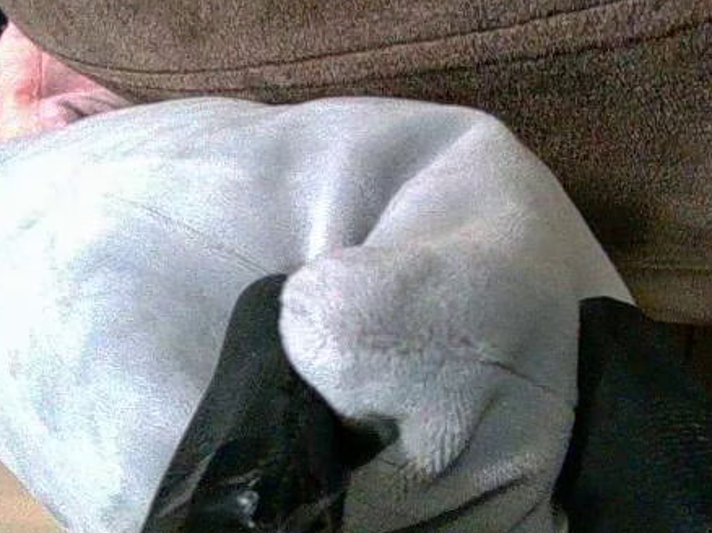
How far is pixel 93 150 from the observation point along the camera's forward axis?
165mm

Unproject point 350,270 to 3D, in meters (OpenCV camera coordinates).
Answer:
(0.000, 0.000, 0.063)

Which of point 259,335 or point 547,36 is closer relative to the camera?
point 259,335

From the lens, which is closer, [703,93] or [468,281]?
[468,281]

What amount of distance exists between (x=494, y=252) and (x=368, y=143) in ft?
0.160

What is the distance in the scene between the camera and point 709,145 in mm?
135

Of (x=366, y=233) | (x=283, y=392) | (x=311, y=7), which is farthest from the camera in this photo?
(x=311, y=7)

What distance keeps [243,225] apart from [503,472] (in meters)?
0.060

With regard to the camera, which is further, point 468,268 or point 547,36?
point 547,36

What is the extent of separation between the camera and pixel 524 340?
67mm

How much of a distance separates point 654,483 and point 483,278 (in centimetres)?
2.5

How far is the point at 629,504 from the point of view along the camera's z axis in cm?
6.3

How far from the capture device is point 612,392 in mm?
68

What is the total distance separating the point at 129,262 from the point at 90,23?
0.388 ft

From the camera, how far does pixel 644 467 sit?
0.202ft

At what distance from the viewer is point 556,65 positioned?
121 millimetres

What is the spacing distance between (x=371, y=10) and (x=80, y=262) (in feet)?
0.243

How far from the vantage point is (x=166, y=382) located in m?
0.102

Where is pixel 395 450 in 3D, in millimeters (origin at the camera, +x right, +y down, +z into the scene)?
(4, 18, 65)

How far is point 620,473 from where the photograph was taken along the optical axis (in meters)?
0.065

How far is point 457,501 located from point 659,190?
114 mm

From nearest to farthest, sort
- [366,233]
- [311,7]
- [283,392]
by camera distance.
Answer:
[283,392] < [366,233] < [311,7]

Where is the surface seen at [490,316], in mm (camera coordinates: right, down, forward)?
(13, 5, 65)
